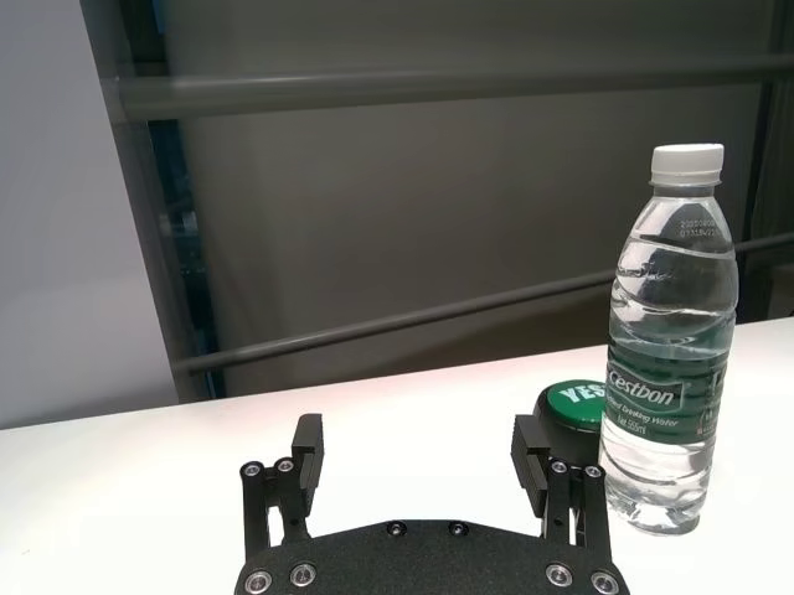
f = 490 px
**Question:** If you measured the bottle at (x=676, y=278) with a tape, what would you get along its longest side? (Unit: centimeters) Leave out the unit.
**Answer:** 22.4

